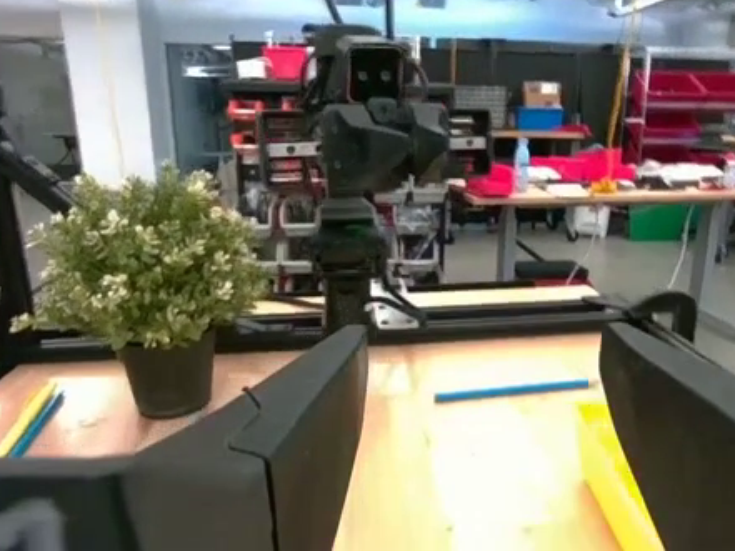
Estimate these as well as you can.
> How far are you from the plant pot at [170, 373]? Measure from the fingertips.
Around 43.3 centimetres
